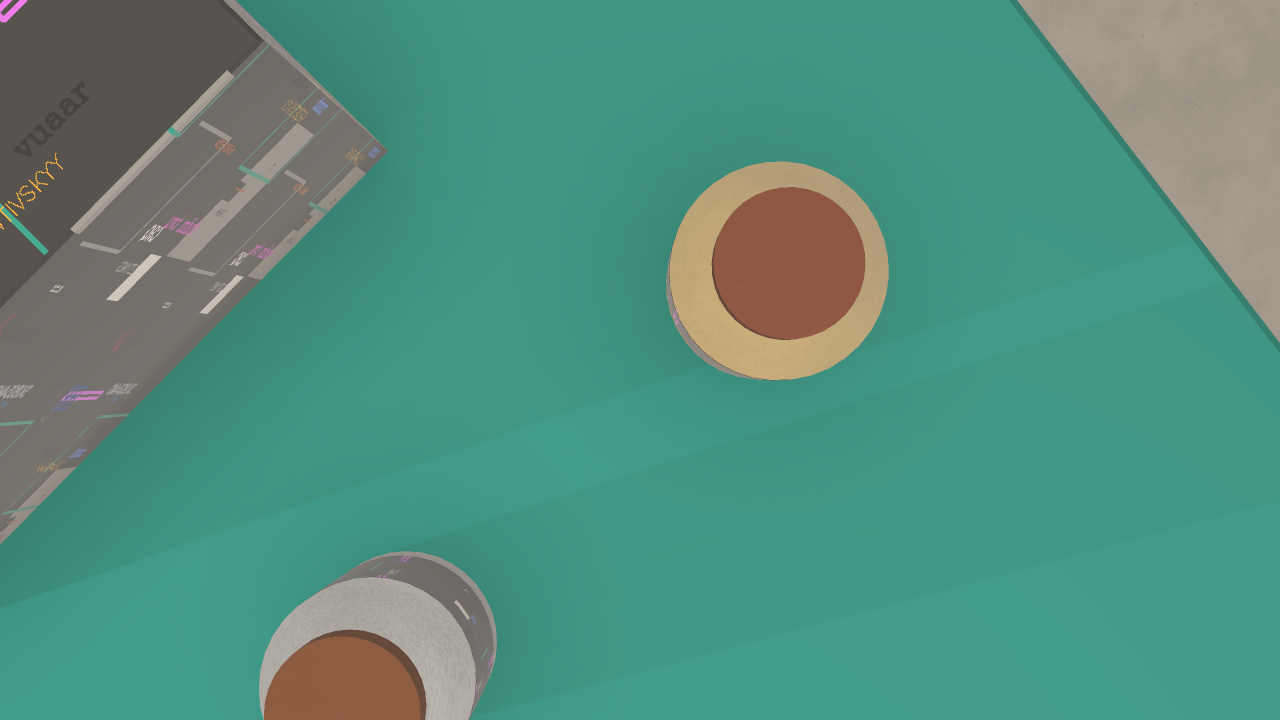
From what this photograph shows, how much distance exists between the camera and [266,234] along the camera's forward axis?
0.562m

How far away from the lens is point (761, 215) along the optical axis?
0.493 metres

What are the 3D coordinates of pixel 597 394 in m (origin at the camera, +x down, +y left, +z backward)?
(0.008, 0.010, -0.610)

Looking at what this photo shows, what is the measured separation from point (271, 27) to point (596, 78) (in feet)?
0.263

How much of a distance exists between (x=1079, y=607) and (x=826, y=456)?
72 millimetres

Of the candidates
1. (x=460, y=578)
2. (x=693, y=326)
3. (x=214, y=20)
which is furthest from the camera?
(x=460, y=578)

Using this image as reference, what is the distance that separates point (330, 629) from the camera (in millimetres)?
498

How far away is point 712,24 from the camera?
610 mm

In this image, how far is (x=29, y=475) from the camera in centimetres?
56.2

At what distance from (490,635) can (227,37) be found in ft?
0.710

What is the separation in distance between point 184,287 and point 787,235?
0.433ft

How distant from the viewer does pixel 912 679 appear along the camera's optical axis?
60.9 cm

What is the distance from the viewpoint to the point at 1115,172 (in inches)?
24.01

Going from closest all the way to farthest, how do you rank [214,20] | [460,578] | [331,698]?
[214,20], [331,698], [460,578]

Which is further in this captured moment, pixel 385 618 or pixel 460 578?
pixel 460 578

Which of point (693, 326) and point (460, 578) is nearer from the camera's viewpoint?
point (693, 326)

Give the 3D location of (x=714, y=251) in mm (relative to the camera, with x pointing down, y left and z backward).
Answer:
(-21, -15, -493)

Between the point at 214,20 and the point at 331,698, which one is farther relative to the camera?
the point at 331,698

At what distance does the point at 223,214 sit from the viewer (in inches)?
19.72

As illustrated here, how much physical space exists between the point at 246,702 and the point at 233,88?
23.2 centimetres

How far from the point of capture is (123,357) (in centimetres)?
53.9

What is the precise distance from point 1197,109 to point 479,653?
1.013 metres

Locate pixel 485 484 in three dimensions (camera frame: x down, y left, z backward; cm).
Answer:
(3.0, 3.8, -60.9)
